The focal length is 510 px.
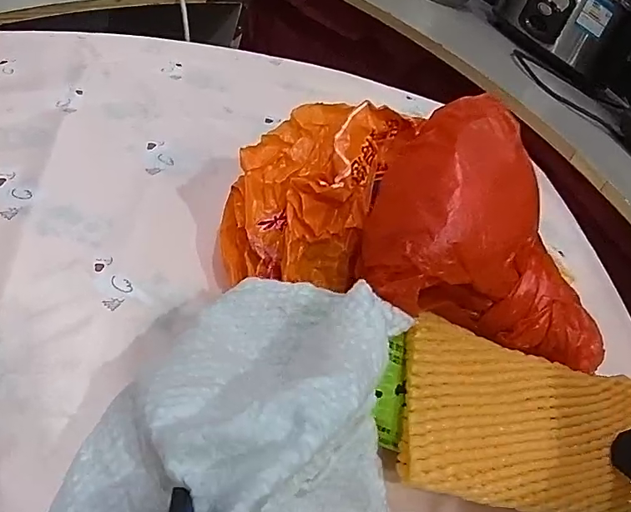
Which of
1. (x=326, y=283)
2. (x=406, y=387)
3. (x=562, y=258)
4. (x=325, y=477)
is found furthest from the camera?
(x=562, y=258)

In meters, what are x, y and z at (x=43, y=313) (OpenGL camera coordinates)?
(-0.107, -0.020, -0.183)

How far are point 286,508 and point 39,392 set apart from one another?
10.0 centimetres

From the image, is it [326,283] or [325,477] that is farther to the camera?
[326,283]

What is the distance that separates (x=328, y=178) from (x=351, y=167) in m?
0.01

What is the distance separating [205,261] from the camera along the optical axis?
23.1 centimetres

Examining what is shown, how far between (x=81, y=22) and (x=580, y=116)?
2.066 feet

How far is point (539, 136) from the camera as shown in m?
0.51

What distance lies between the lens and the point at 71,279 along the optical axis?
19.9 cm

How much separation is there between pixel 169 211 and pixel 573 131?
48.6 centimetres

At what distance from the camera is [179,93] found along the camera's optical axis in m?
0.34

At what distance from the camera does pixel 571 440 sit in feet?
0.61

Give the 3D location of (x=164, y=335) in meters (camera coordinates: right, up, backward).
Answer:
(-0.060, -0.031, -0.194)

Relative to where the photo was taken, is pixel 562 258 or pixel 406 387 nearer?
pixel 406 387

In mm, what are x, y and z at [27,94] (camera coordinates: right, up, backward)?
(-182, 118, -293)

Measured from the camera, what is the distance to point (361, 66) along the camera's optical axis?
68.9cm

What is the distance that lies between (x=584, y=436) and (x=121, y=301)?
20.5 centimetres

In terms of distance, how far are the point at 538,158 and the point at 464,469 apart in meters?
0.45

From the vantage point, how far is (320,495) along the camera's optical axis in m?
0.13

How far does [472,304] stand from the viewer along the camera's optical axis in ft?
0.67

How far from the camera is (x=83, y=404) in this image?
16.2cm

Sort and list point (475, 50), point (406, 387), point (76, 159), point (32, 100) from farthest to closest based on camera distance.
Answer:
point (475, 50) → point (32, 100) → point (76, 159) → point (406, 387)

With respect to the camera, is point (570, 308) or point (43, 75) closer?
point (570, 308)
